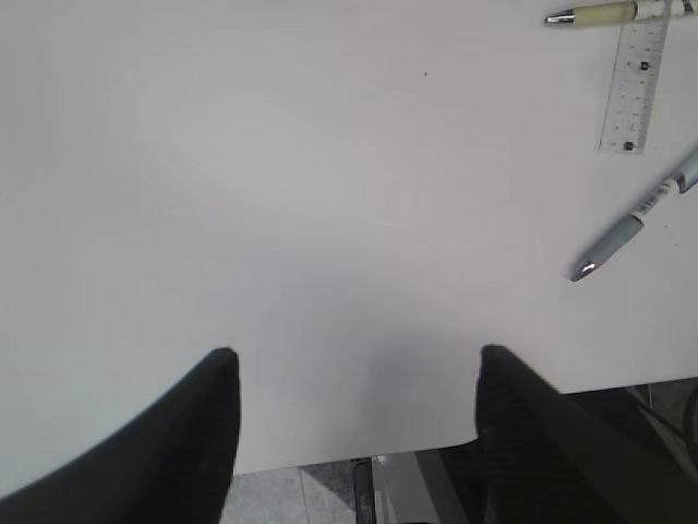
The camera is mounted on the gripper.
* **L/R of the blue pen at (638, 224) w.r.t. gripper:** right
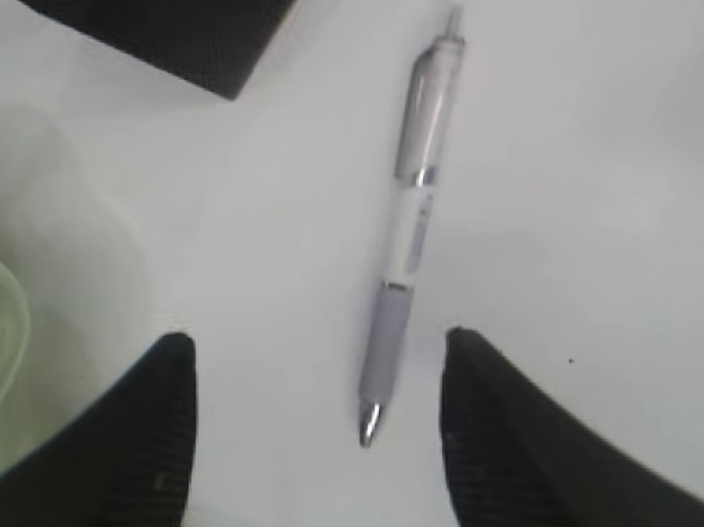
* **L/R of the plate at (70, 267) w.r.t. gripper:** left
